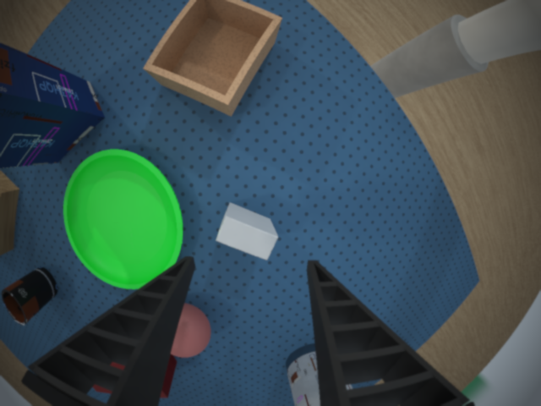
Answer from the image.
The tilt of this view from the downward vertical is 12 degrees.
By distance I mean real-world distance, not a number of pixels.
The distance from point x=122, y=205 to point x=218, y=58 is 16.4 cm.
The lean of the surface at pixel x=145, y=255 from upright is 90 degrees.
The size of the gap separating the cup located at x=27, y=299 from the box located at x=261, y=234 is 24.4 cm.
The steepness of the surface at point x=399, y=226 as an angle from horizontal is 0 degrees.
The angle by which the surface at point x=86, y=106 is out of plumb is 0 degrees.
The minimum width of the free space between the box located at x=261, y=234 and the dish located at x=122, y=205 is 3.3 cm.
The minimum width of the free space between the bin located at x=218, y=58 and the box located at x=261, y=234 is 7.7 cm.
